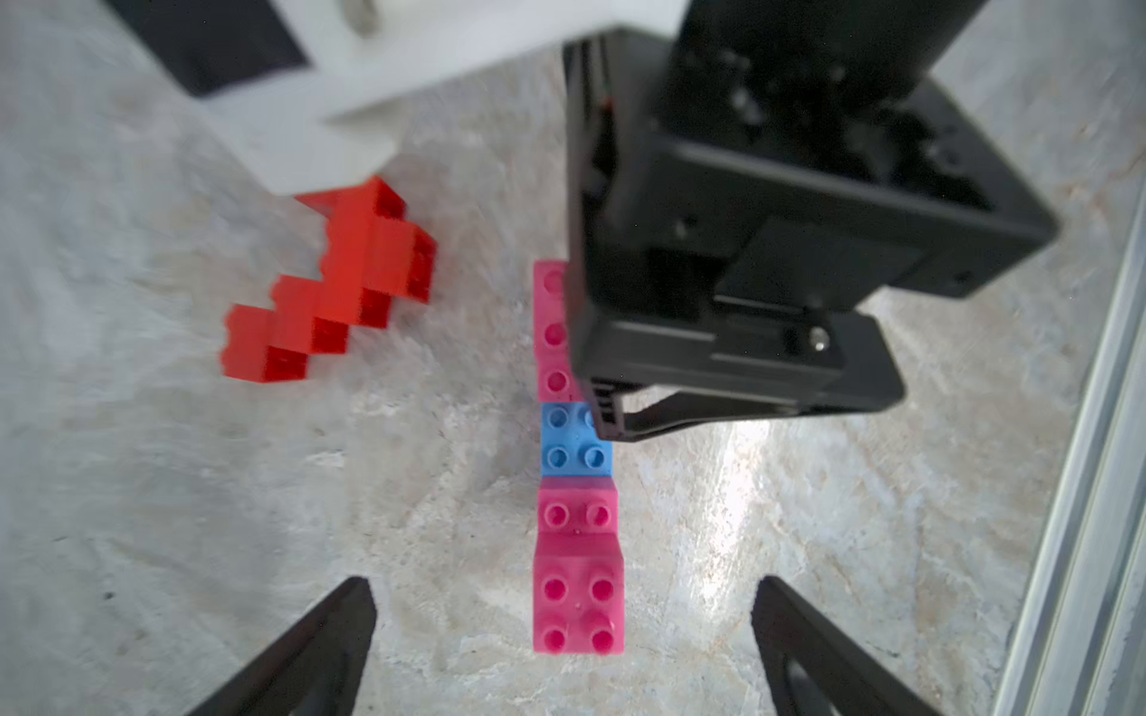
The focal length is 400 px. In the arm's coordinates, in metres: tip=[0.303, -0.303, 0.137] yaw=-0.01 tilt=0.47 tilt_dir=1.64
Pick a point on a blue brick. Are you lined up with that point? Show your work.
Blue brick: at (575, 456)
Going straight down, the gripper lands at: (571, 505)
Offset right in the image ≈ 0.001 m
Offset up in the image ≈ 0.014 m
Image right, in the arm's axes = (cos(yaw), sin(yaw)) = (cos(-0.01), sin(-0.01)) = (1.000, -0.010)
Image up, in the arm's axes = (-sin(yaw), cos(yaw)) = (0.010, 1.000)
Move = offset right · image right + offset up · image up = 0.001 · (1.000, -0.010) + 0.014 · (0.010, 1.000) = (0.001, 0.014) m
New position = tip + move = (0.303, -0.303) + (0.001, 0.014) = (0.304, -0.289) m
Length of the move = √(0.001² + 0.014²) = 0.014 m
Lined up (within 0.02 m)? 0.014 < 0.02, so yes
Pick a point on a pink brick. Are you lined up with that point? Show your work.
Pink brick: at (579, 562)
Going straight down, the gripper lands at: (571, 505)
Offset right in the image ≈ 0.003 m
Offset up in the image ≈ -0.013 m
Image right, in the arm's axes = (cos(yaw), sin(yaw)) = (cos(-0.01), sin(-0.01)) = (1.000, -0.010)
Image up, in the arm's axes = (-sin(yaw), cos(yaw)) = (0.010, 1.000)
Move = offset right · image right + offset up · image up = 0.003 · (1.000, -0.010) + (-0.013) · (0.010, 1.000) = (0.003, -0.013) m
New position = tip + move = (0.303, -0.303) + (0.003, -0.013) = (0.306, -0.316) m
Length of the move = √(0.003² + (-0.013)²) = 0.013 m
Lined up (within 0.02 m)? 0.013 < 0.02, so yes
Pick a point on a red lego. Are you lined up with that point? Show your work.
Red lego: at (252, 361)
Going straight down, the gripper lands at: (571, 505)
Offset right in the image ≈ -0.145 m
Offset up in the image ≈ 0.052 m
Image right, in the arm's axes = (cos(yaw), sin(yaw)) = (cos(-0.01), sin(-0.01)) = (1.000, -0.010)
Image up, in the arm's axes = (-sin(yaw), cos(yaw)) = (0.010, 1.000)
Move = offset right · image right + offset up · image up = -0.145 · (1.000, -0.010) + 0.052 · (0.010, 1.000) = (-0.144, 0.053) m
New position = tip + move = (0.303, -0.303) + (-0.144, 0.053) = (0.159, -0.250) m
Length of the move = √((-0.144)² + 0.053²) = 0.153 m
Lined up (within 0.02 m)? 0.153 ≥ 0.02, so no
